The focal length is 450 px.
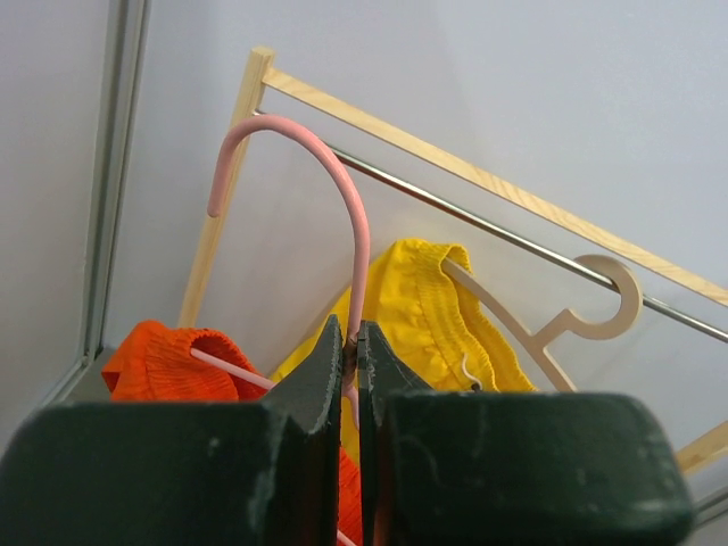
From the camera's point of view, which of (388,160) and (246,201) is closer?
(388,160)

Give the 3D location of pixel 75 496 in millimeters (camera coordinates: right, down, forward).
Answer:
(-19, 15, 29)

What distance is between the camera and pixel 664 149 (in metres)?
0.51

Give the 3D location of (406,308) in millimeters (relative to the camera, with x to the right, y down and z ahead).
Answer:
(52, 42, 557)

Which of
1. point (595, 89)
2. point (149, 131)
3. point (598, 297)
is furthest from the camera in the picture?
point (598, 297)

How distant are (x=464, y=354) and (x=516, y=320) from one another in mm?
76

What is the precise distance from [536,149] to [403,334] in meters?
0.28

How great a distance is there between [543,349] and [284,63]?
1.367 feet

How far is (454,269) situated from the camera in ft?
1.71

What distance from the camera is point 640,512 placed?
29 mm

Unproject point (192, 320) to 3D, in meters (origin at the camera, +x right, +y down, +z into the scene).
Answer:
(-0.183, 0.047, 0.472)

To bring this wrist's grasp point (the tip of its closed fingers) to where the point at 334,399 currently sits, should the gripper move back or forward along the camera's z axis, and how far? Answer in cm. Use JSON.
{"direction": "back", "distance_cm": 6.3}

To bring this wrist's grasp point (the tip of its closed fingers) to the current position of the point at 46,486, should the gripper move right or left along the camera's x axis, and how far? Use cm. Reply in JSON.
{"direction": "left", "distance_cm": 1.8}

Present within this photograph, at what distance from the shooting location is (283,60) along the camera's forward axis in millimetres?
498

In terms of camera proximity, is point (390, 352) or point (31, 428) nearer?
point (31, 428)

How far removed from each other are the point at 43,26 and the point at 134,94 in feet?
0.47

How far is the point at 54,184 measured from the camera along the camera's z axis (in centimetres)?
48.5

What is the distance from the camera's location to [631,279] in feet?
1.24

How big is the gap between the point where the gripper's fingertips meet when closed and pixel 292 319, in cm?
57.9

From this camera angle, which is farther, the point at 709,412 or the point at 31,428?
the point at 709,412

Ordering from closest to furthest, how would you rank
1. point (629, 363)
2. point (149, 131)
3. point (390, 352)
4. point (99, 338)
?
point (390, 352) < point (149, 131) < point (629, 363) < point (99, 338)

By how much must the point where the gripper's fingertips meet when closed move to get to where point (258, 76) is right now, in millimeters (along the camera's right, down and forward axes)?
(-72, -160, 167)

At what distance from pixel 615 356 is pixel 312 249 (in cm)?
50.3

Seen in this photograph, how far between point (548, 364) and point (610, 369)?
0.35 metres

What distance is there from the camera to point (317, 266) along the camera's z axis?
654 mm

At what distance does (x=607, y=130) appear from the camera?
507mm

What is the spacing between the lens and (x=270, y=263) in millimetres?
658
